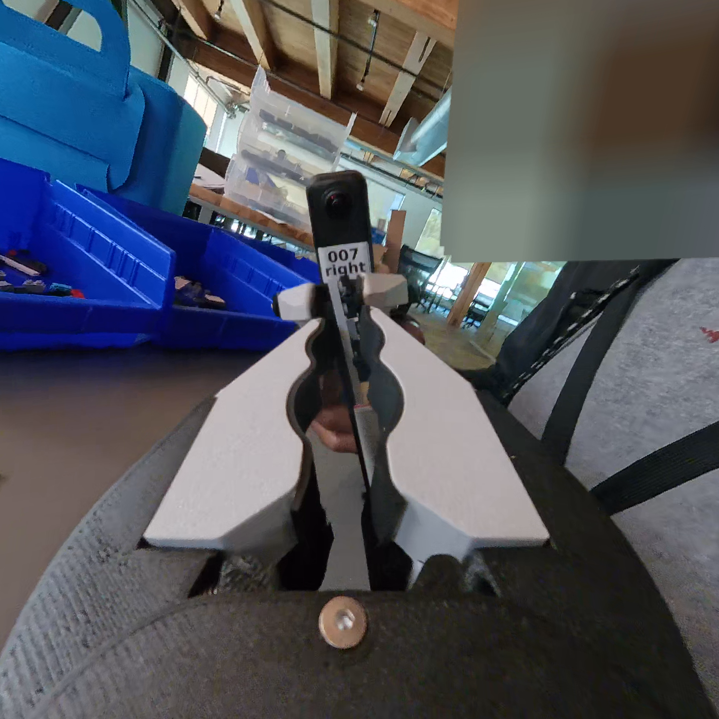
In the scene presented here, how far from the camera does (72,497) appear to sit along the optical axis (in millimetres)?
201

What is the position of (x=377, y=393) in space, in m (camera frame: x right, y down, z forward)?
(0.005, 0.009, 0.104)

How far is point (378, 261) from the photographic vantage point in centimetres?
172.2

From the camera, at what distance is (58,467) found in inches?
8.41

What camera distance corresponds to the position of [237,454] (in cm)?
7.8

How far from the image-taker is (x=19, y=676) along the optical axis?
0.047m

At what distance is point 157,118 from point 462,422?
2.133 ft

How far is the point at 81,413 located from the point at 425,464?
0.910ft

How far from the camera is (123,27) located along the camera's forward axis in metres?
0.475

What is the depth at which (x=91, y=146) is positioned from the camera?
1.701 ft

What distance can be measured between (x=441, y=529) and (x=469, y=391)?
0.040m

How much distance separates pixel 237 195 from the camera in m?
1.643

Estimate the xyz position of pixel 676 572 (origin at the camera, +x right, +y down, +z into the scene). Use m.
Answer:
(0.127, 0.085, 0.162)

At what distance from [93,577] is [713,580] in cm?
20.2

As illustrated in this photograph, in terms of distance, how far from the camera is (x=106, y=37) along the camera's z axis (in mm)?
479

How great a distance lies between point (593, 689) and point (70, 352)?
39.4 cm

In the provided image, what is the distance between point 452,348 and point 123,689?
4.903 metres

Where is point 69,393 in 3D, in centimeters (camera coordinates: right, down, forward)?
(-21.3, 2.5, 27.5)
